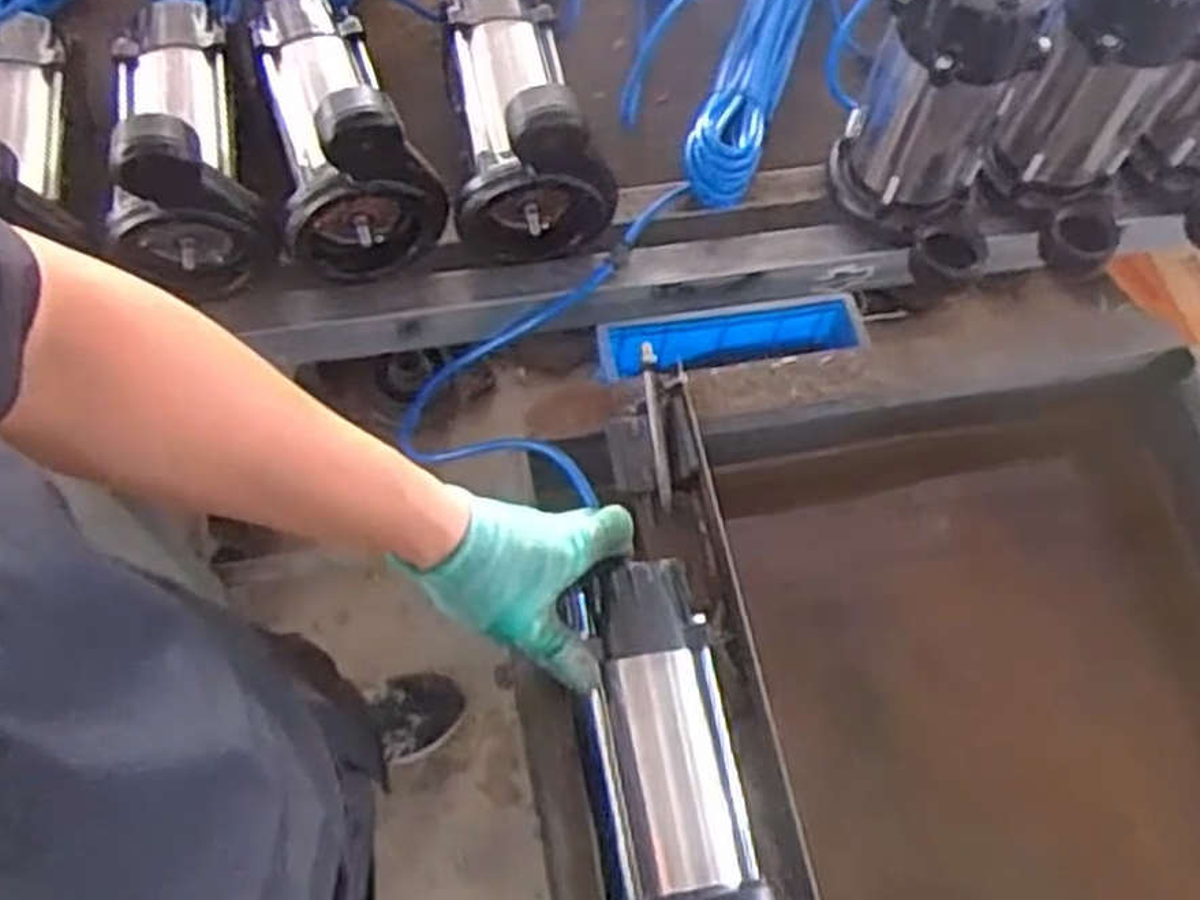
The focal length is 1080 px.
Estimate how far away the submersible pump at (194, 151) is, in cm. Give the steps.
Opposite edges: (151, 1), (227, 297)
Real size ≈ 23.2 cm
Apparent size = √((227 − 151)² + (297 − 1)²) = 306 px
Depth = focal length × real size / apparent size = 1080 × 23.2 / 306 = 81.9 cm
